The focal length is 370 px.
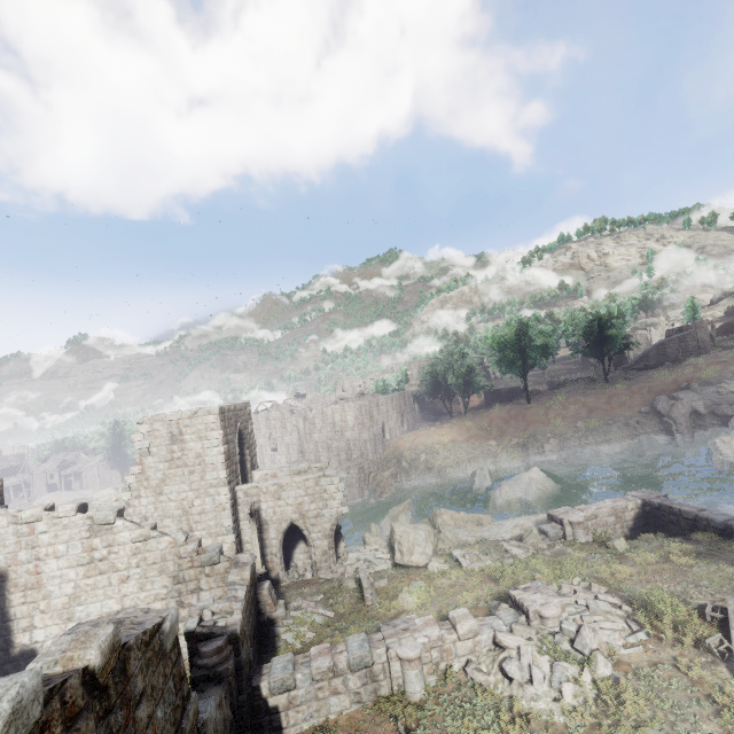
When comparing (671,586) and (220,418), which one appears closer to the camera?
(671,586)

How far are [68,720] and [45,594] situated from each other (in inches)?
549

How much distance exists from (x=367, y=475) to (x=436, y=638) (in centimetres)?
3354

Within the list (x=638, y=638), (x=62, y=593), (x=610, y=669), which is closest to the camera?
(x=610, y=669)

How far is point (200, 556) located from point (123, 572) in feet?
9.10

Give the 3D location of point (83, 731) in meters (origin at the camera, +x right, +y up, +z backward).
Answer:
(-3.10, -3.97, -4.00)

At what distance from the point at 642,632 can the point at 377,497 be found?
98.8 ft

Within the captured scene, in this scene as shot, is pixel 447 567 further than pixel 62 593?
Yes

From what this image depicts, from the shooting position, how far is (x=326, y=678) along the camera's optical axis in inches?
416

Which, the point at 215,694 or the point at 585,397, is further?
the point at 585,397

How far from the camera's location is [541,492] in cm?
3070

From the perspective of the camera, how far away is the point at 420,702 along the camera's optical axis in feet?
34.3

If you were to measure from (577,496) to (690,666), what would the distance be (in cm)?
2319

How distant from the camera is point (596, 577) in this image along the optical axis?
1416 centimetres

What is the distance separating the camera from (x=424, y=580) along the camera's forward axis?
1650 cm

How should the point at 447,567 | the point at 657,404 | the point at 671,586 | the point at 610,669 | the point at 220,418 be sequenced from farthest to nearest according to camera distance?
1. the point at 657,404
2. the point at 220,418
3. the point at 447,567
4. the point at 671,586
5. the point at 610,669

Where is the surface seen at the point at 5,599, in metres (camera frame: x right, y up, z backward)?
(-13.15, -8.44, -13.34)

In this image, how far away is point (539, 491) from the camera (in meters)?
30.8

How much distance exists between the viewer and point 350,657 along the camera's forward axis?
35.0ft

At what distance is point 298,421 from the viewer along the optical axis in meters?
50.6

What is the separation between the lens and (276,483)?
2036 cm

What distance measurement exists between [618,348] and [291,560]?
50063mm

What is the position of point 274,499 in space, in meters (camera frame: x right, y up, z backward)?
(-5.12, -7.35, -20.36)
